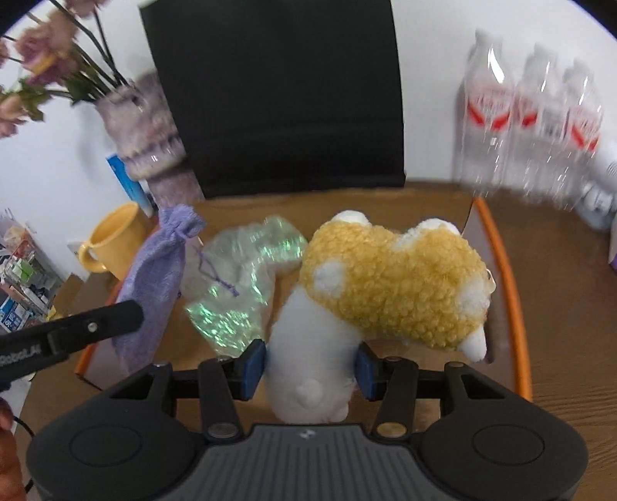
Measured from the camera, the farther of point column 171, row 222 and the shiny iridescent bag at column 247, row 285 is the shiny iridescent bag at column 247, row 285.
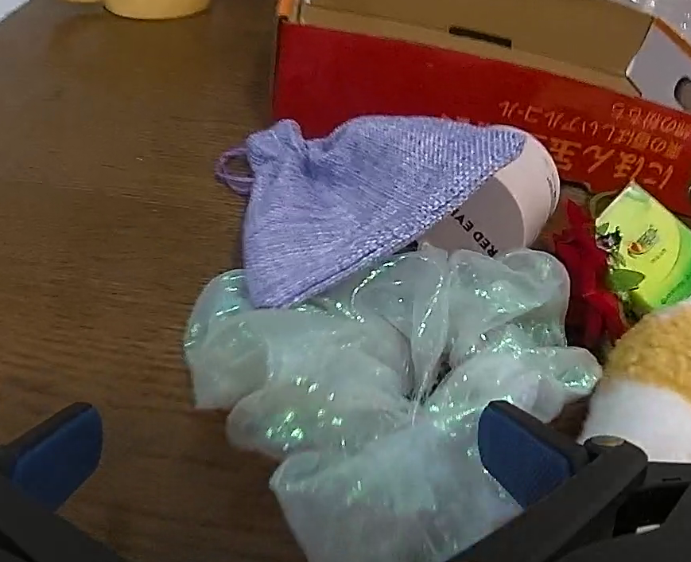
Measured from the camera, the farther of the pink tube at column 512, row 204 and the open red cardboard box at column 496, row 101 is the open red cardboard box.
